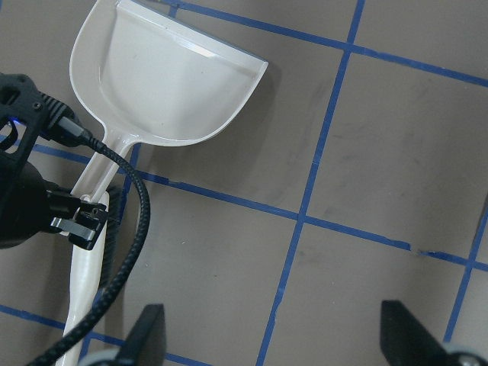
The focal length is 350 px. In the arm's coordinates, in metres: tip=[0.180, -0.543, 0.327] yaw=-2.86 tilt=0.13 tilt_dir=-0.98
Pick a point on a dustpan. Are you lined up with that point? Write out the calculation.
Dustpan: at (162, 84)
Going straight down, the gripper lands at: (264, 231)
Offset right in the image ≈ -0.136 m
Offset up in the image ≈ 0.204 m
Image right, in the arm's axes = (cos(yaw), sin(yaw)) = (cos(-2.86), sin(-2.86)) = (-0.961, -0.278)
Image up, in the arm's axes = (-sin(yaw), cos(yaw)) = (0.278, -0.961)
Move = offset right × image right + offset up × image up = -0.136 × (-0.961, -0.278) + 0.204 × (0.278, -0.961) = (0.187, -0.158) m
Goal = tip + move = (0.180, -0.543) + (0.187, -0.158) = (0.367, -0.701) m
Distance to move = √(0.187² + (-0.158)²) = 0.245 m
Lined up (within 0.02 m)? 0.245 ≥ 0.02, so no
